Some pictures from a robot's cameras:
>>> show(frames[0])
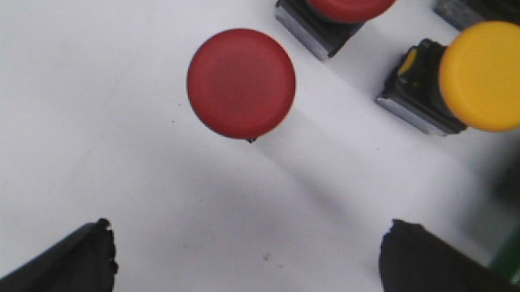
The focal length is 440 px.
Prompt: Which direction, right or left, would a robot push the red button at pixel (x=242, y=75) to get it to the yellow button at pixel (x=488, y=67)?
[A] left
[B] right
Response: B

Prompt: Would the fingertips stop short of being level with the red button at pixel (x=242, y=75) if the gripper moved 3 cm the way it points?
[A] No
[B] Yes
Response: B

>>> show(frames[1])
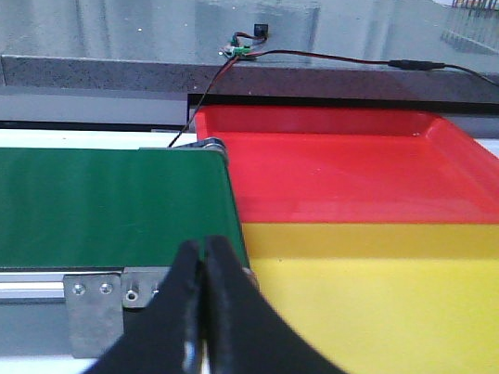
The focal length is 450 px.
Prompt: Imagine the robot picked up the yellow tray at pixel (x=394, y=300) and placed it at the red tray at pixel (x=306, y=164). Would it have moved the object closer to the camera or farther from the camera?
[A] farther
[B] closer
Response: A

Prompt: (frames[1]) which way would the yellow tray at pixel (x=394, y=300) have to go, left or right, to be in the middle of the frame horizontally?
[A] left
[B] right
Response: A

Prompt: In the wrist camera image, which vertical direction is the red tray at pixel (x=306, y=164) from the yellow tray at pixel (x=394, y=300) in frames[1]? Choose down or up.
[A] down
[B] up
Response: B

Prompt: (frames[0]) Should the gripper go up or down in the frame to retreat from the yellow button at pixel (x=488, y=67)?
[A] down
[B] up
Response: A

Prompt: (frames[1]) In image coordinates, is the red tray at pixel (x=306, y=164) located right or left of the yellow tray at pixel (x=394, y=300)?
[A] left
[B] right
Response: A

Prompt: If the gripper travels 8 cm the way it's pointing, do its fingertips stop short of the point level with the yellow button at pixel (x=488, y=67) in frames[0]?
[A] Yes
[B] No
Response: B

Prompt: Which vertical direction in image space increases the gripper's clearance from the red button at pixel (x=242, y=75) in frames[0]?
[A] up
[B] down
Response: B

